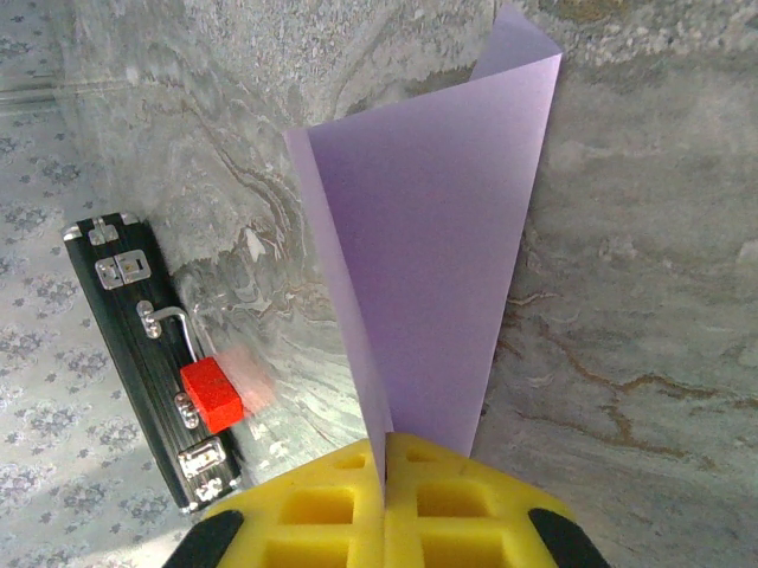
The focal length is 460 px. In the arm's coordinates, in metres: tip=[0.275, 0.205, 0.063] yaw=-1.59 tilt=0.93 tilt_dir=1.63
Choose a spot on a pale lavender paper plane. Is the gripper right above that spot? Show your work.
Pale lavender paper plane: at (417, 184)
Where the gripper would land: (535, 365)
Error right in the image ≈ -0.026 m
Error up in the image ≈ 0.046 m
Image right, in the arm's axes = (cos(yaw), sin(yaw)) = (cos(-1.59), sin(-1.59)) = (-0.019, -1.000)
Image up, in the arm's axes = (-sin(yaw), cos(yaw)) = (1.000, -0.019)
Move = error right * image right + error up * image up = -0.026 * (-0.019, -1.000) + 0.046 * (1.000, -0.019) = (0.046, 0.025) m
Goal = tip + move = (0.275, 0.205) + (0.046, 0.025) = (0.321, 0.230) m
Distance to move = sqrt(0.046^2 + 0.025^2) = 0.052 m
Lined up (within 0.02 m)? 0.052 >= 0.02, so no
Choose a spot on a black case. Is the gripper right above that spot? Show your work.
Black case: at (114, 251)
Where the gripper would land: (535, 365)
Error right in the image ≈ -0.400 m
Error up in the image ≈ -0.095 m (as if seen from straight overhead; perspective puts the point's pixel above the landing spot)
Image right, in the arm's axes = (cos(yaw), sin(yaw)) = (cos(-1.59), sin(-1.59)) = (-0.019, -1.000)
Image up, in the arm's axes = (-sin(yaw), cos(yaw)) = (1.000, -0.019)
Move = error right * image right + error up * image up = -0.400 * (-0.019, -1.000) + (-0.095) * (1.000, -0.019) = (-0.087, 0.402) m
Goal = tip + move = (0.275, 0.205) + (-0.087, 0.402) = (0.188, 0.607) m
Distance to move = sqrt((-0.087)^2 + 0.402^2) = 0.411 m
Lined up (within 0.02 m)? 0.411 >= 0.02, so no
